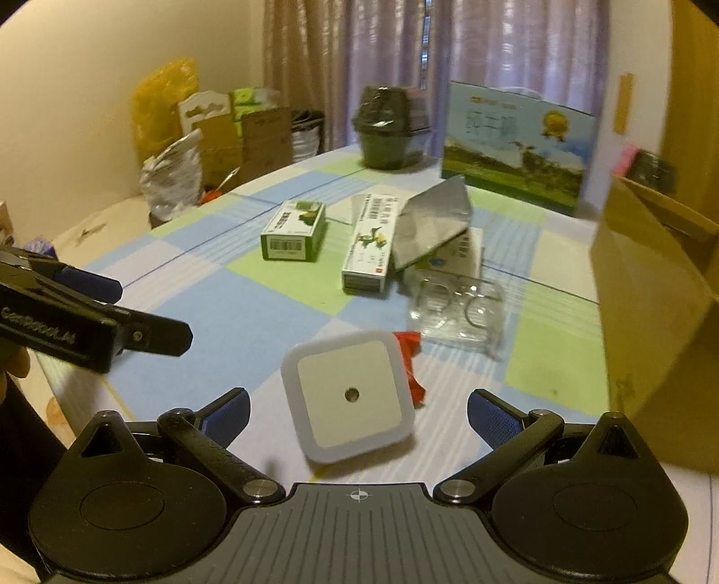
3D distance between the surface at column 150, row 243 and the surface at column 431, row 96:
55.3in
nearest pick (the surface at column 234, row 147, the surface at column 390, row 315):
the surface at column 390, row 315
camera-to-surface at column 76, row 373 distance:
8.0in
